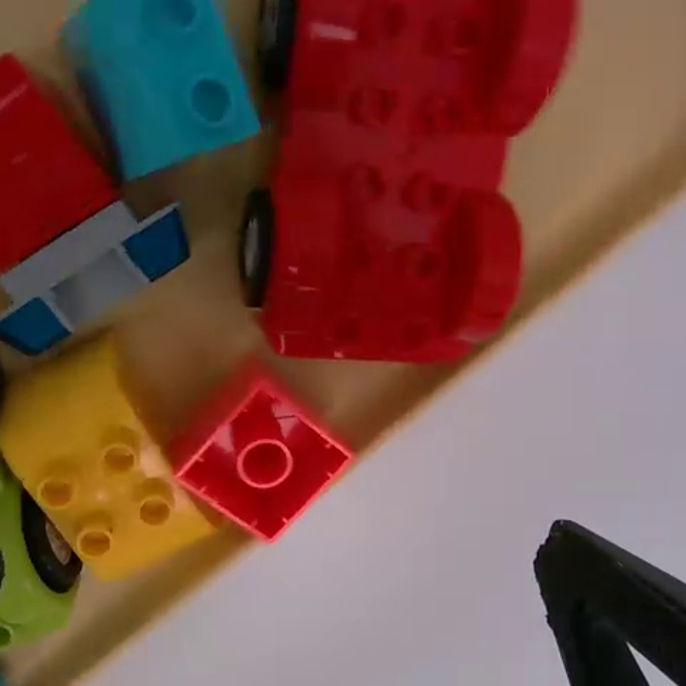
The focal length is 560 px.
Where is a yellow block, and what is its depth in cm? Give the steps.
Location: (75, 442)
Edges: (39, 366), (149, 565)
Size in the image = √((149 - 39)² + (565 - 366)²) = 227 px
Physical size ≈ 5.8 cm
Distance from the camera = focal length × physical size / size in the image = 560 × 5.8 / 227 = 14.3 cm
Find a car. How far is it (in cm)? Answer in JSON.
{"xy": [380, 243], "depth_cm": 12.4}
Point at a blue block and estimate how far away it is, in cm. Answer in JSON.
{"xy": [157, 70], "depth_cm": 10.5}
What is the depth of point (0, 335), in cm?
12.9
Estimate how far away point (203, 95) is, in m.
0.108
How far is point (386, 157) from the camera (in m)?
0.120
